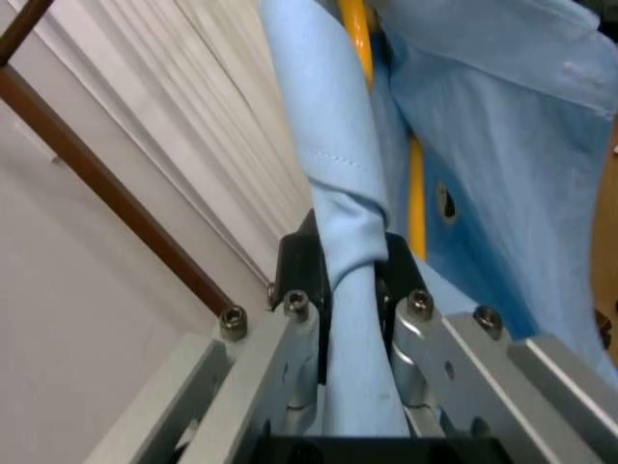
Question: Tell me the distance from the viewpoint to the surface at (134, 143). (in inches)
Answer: About 40.7 inches.

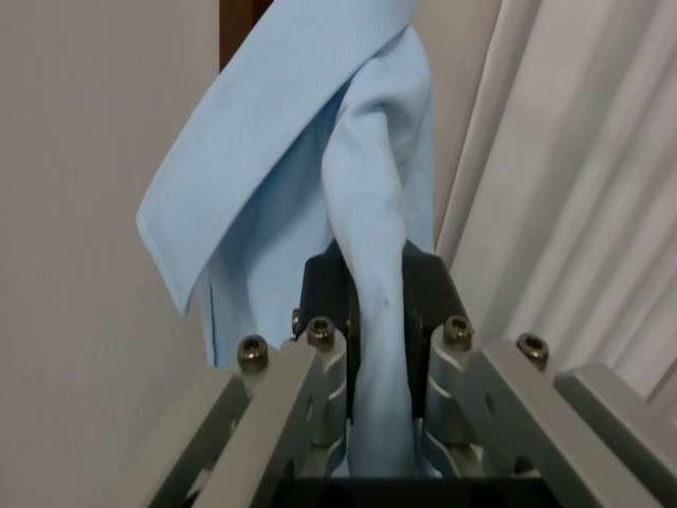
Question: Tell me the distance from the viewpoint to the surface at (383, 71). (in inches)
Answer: About 4.9 inches.

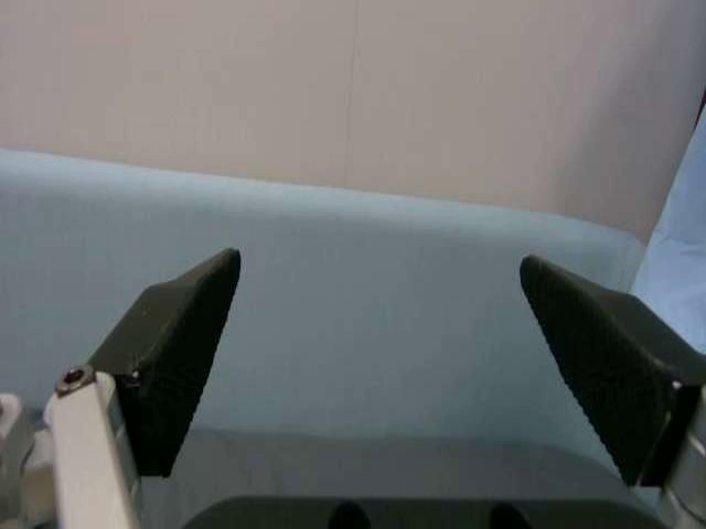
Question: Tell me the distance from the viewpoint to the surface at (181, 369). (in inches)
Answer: About 3.4 inches.

